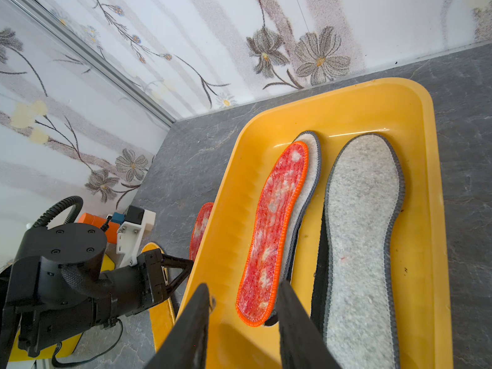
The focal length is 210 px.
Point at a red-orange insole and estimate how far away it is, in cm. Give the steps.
Position in the image: (257, 293)
Edge pixels: (248, 324), (293, 143)
Span in the image = sqrt((293 - 248)^2 + (324 - 143)^2) = 187 px
Actual span: about 24.0 cm
Distance = focal length * actual span / span in the image = 210 * 24.0 / 187 = 27.0 cm
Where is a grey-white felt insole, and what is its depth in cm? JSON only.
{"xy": [365, 191], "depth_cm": 24.6}
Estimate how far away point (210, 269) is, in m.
0.296
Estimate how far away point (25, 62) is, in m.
0.546
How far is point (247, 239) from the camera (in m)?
0.334
